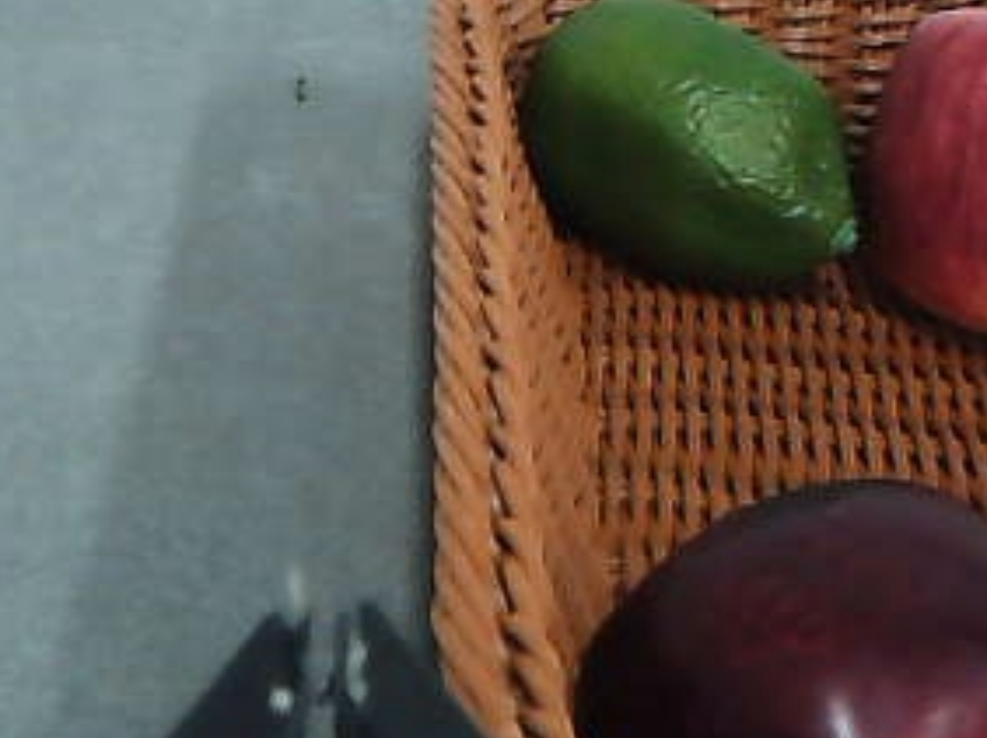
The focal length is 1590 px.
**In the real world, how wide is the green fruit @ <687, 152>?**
Maybe 5.8 centimeters.

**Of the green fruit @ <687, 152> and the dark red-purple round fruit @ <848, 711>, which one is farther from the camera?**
The green fruit, I'd say.

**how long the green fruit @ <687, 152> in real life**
8.2 centimeters, roughly.

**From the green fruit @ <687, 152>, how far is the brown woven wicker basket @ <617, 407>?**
Roughly 5.9 centimeters in a straight line.

